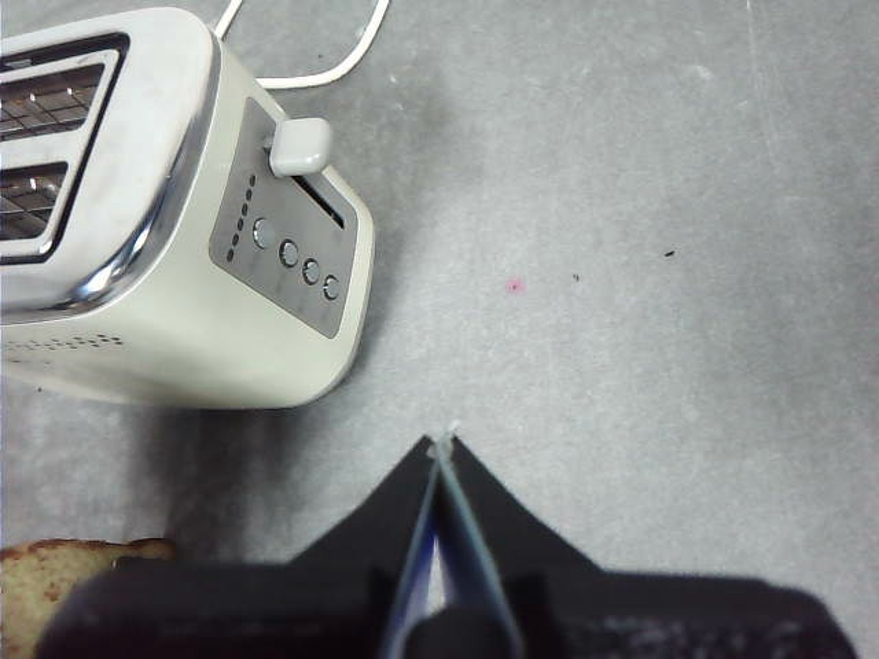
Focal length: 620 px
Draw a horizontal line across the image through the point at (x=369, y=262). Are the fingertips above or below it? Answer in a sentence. In the image, the fingertips are below the point at (x=369, y=262).
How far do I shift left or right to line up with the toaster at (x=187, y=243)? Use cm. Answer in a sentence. For the fingers to line up with the toaster at (x=187, y=243), the hand should shift 10 cm to the left.
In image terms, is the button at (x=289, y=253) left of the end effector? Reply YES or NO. YES.
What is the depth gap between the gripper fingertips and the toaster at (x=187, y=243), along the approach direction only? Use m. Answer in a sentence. The along-axis distance from the fingertips to the toaster at (x=187, y=243) works out to 0.12 m.
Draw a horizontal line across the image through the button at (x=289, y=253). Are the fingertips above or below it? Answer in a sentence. In the image, the fingertips are below the button at (x=289, y=253).
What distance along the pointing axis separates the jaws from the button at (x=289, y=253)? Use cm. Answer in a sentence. Depth-wise, along the approach, the button at (x=289, y=253) lies in front of the fingers by 18 cm.
